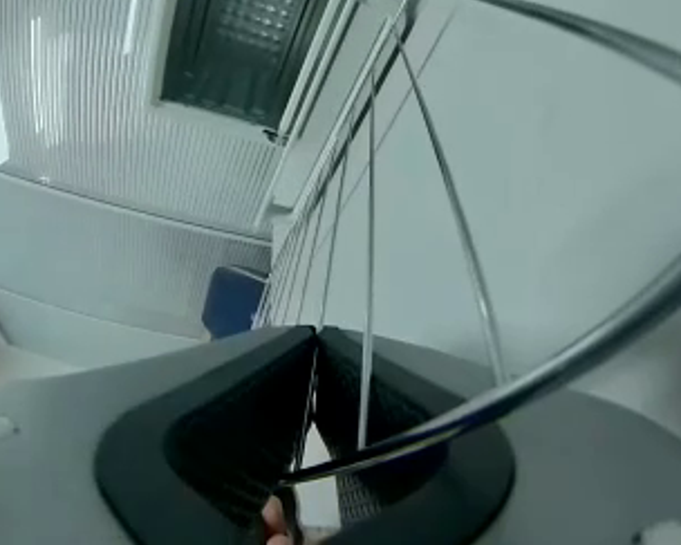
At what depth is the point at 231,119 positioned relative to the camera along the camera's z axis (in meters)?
0.495

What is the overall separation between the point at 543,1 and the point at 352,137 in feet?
0.705

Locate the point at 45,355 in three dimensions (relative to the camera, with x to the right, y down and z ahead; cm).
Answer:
(-246.5, 88.1, 242.4)

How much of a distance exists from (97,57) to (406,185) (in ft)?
3.546

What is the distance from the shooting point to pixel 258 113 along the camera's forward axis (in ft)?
1.752

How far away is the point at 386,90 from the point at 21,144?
1439mm

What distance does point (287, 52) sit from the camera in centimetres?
61.0

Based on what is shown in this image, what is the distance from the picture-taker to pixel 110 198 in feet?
3.825

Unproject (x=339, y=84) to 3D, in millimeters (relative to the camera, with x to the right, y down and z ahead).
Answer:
(0, -234, 378)

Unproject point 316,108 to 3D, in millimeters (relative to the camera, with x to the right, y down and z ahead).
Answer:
(-34, -240, 458)

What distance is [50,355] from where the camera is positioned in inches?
95.29

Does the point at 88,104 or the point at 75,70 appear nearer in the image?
the point at 75,70

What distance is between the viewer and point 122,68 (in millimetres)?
769

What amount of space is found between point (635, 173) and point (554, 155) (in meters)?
0.033

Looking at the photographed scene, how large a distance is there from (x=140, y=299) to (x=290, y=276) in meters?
1.682

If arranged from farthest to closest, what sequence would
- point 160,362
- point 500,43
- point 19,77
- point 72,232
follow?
1. point 72,232
2. point 19,77
3. point 500,43
4. point 160,362

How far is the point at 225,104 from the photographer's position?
510 mm

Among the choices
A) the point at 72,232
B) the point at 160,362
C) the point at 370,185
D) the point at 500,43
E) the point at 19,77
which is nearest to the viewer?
the point at 160,362

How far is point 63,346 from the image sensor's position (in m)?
2.263

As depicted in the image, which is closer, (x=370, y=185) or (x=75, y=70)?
(x=370, y=185)

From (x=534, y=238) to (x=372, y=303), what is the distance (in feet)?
0.409

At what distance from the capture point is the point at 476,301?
147 millimetres

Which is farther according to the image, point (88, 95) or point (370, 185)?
point (88, 95)
